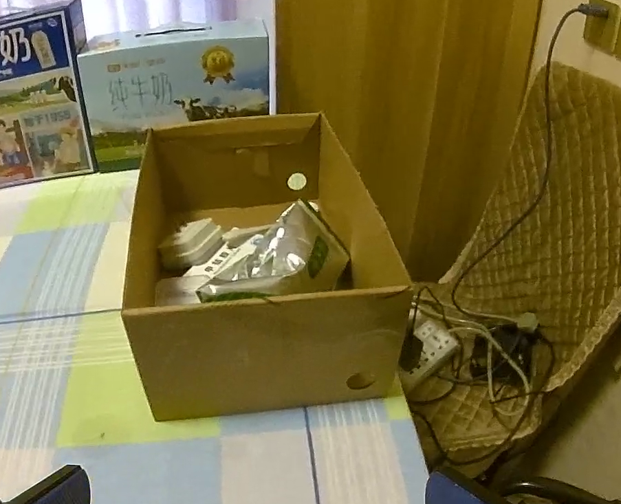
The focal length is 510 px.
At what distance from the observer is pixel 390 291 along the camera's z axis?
37.0 centimetres

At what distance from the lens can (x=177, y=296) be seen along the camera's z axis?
1.657ft

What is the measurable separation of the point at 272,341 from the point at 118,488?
175 millimetres

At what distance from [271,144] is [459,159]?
1.808 ft

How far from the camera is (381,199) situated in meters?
1.075

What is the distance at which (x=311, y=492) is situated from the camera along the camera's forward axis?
372 mm

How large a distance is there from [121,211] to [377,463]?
490 millimetres

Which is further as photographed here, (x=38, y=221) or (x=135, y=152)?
(x=135, y=152)

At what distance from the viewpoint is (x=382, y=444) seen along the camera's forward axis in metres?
0.411

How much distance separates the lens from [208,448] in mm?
400

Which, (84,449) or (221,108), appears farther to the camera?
(221,108)

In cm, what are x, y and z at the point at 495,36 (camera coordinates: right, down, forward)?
(35.9, -42.6, 89.1)

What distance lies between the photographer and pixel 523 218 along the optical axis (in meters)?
0.902

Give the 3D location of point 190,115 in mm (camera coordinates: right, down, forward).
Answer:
(-174, -209, 742)

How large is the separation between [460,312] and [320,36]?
58.4cm

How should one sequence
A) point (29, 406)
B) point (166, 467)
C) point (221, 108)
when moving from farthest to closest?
point (221, 108) → point (29, 406) → point (166, 467)

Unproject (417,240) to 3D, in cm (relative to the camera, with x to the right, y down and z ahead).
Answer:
(24.4, -2.9, 116.2)

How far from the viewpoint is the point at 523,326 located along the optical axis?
2.859 feet

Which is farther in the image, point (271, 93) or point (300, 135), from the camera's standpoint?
point (271, 93)

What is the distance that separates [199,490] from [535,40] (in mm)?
980

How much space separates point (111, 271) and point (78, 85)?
1.007 ft

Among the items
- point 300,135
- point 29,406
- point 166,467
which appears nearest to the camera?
point 166,467

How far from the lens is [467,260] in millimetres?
1090
